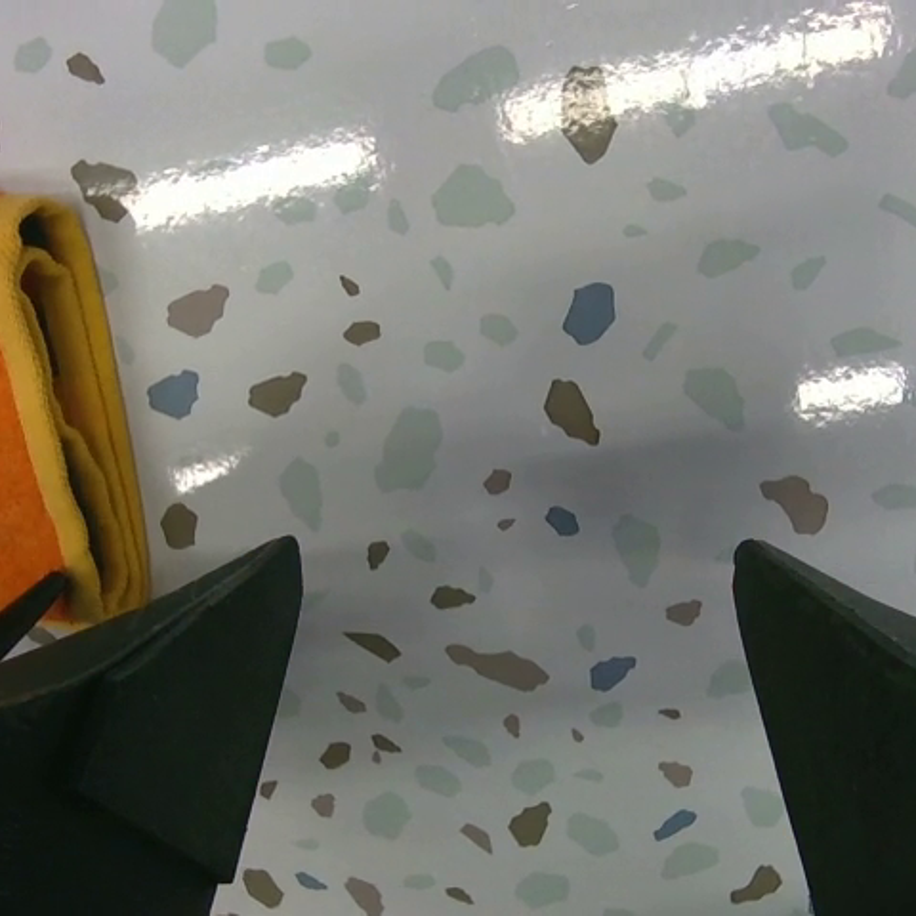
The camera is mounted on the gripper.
Is the towel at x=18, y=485 leftward or rightward of the gripper?
left
How much does the wrist need to advance for the fingertips to be even with the towel?
about 5.0 centimeters
